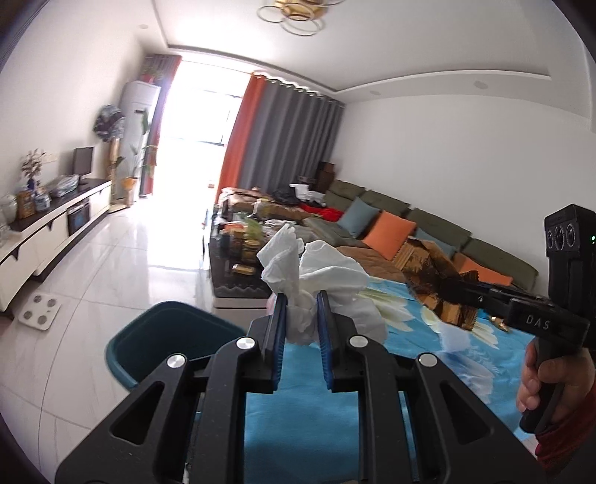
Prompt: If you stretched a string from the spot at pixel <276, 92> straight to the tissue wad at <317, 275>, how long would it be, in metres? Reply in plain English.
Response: Straight-line distance, the spot at pixel <276, 92> to the tissue wad at <317, 275>: 4.08 meters.

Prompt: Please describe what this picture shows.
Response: A black gripper holds a crumpled white tissue in a bright living room with a sofa, curtains and a blue floral cloth, while a hand on the right holds a second gripper grasping a brownish-gold crumpled item.

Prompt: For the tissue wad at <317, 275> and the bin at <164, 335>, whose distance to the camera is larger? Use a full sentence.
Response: Of the tissue wad at <317, 275> and the bin at <164, 335>, the one with the larger depth is the bin.

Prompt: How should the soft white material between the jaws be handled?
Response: Grip it gently to avoid tearing

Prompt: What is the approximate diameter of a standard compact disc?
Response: About 12 cm

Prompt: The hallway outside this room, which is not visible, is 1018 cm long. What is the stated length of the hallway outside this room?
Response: 1018 cm

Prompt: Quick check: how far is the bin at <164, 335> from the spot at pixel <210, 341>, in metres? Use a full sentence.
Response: In the real scene, the bin at <164, 335> and the spot at pixel <210, 341> are separated by 0.09 meters, point to point.

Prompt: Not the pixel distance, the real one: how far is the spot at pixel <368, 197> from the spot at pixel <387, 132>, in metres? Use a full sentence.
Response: Taking depth into account, the spot at pixel <368, 197> and the spot at pixel <387, 132> are 1.10 meters apart.

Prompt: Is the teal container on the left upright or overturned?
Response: Upright

